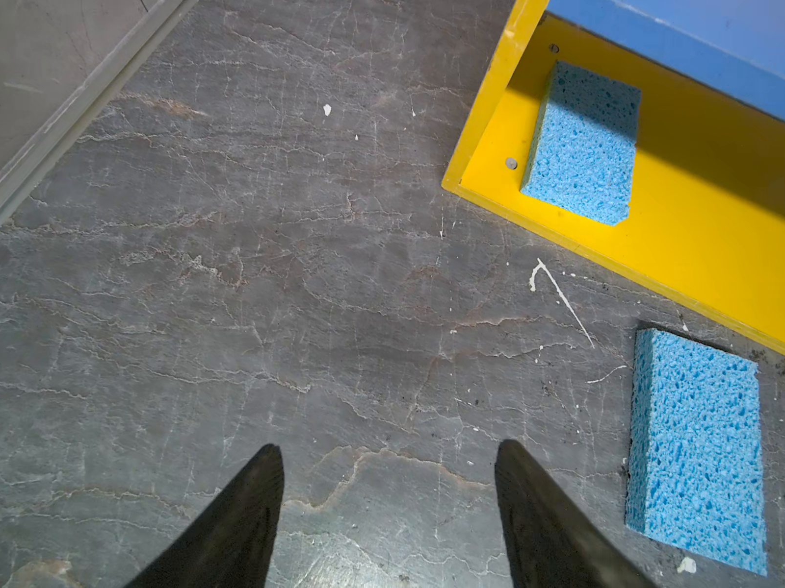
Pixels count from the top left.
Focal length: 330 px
Q: Measuring distance in pixels from the image's bottom edge, which of the blue sponge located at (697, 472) or the white scratch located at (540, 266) is farther?
A: The white scratch
Q: Is it true or false that the blue sponge lies on the side of the white scratch opposite the right?
A: False
Q: After rotating the picture a whole turn, is the white scratch on the right or left of the blue sponge?
A: Left
